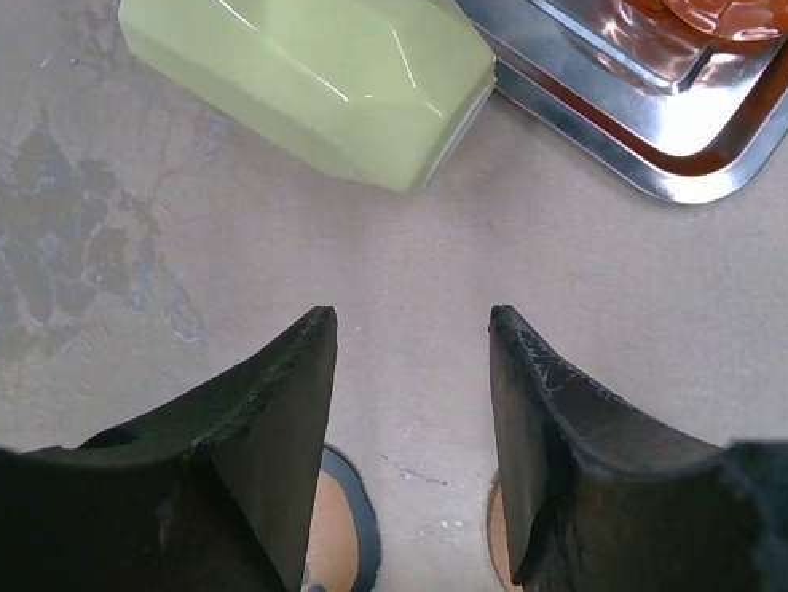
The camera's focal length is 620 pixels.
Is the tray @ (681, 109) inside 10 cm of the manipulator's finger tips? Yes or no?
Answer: No.
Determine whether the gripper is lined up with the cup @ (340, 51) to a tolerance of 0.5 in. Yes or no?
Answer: No.
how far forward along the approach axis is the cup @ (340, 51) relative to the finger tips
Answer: About 0.080 m.
